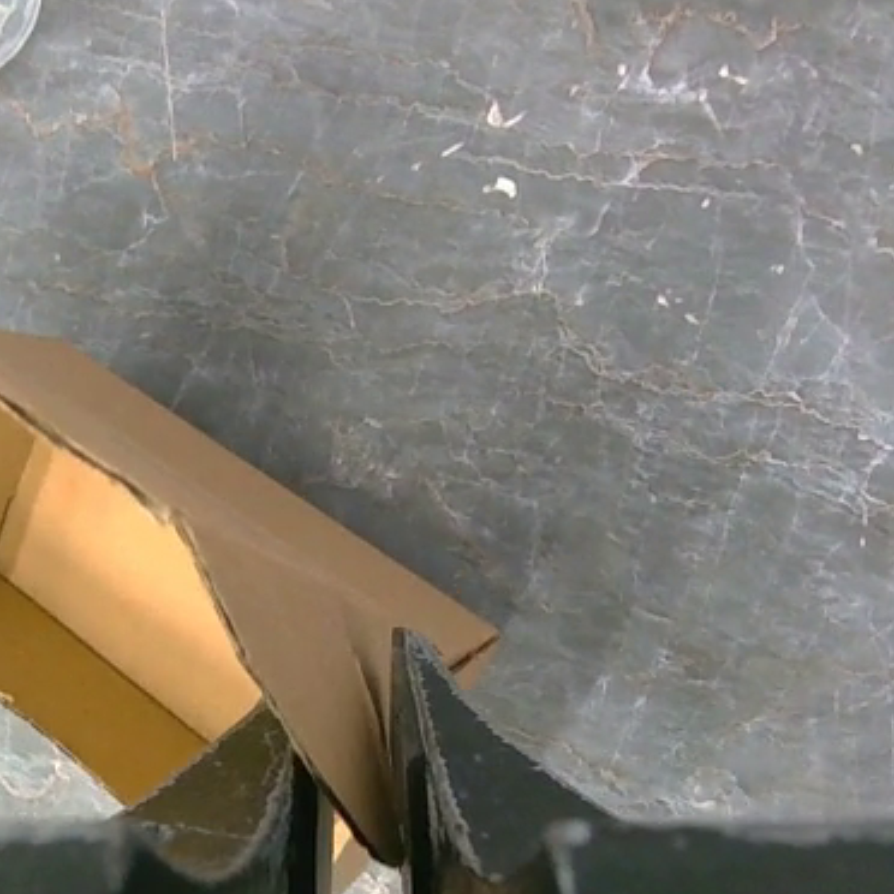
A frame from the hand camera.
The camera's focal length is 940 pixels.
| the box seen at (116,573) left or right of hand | Left. |
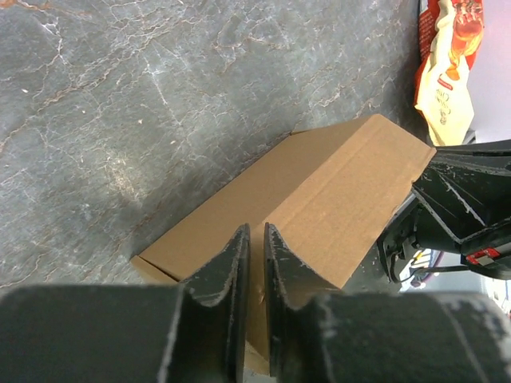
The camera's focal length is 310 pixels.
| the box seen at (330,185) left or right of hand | Right. |
